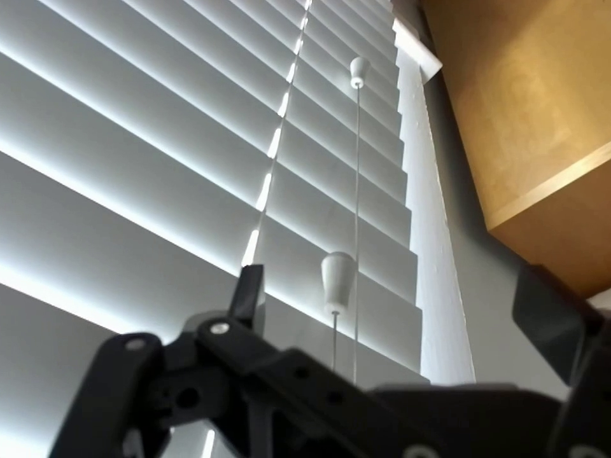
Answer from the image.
**Question:** Distance of the spot at (329, 170) from the lens? Use inches.
**Answer:** 12.1 in

**Question:** what depth is the spot at (550, 416) at
Use inches.
**Answer:** 3.4 in

**Question:** Please tell me the depth of the spot at (480, 264) as seen from the camera. Use inches.
**Answer:** 22.4 in

**Question:** Depth reading at the spot at (421, 25)? Use inches.
**Answer:** 39.2 in

